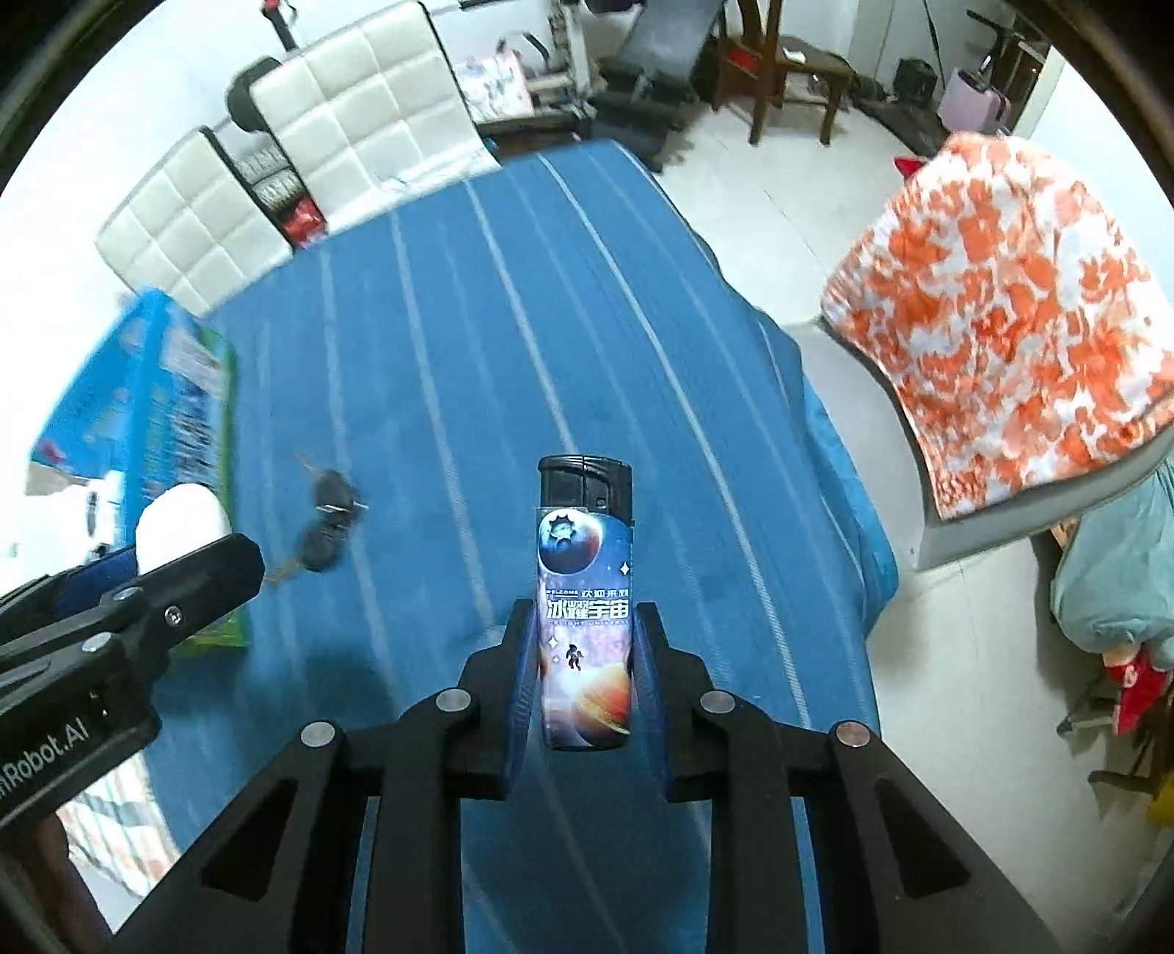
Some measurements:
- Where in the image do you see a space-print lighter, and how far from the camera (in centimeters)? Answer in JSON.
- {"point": [585, 610], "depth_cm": 11.0}
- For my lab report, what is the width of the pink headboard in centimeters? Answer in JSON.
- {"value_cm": null}
